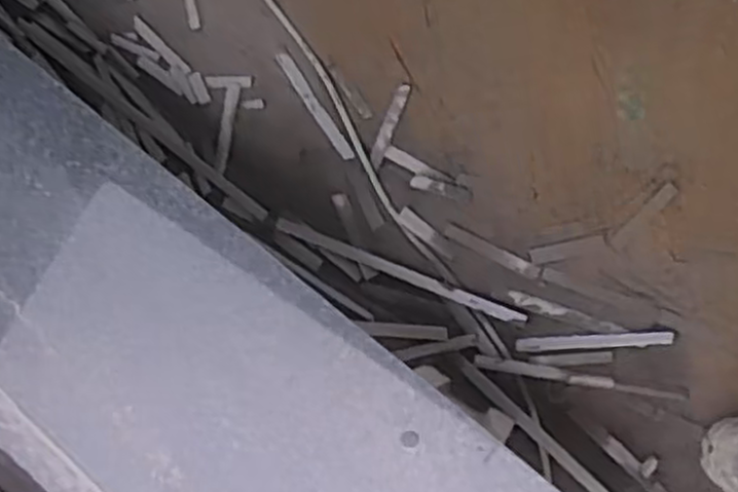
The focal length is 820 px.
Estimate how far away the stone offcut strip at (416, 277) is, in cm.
112.5
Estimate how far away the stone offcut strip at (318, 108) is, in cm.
115.7
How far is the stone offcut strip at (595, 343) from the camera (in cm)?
108.6
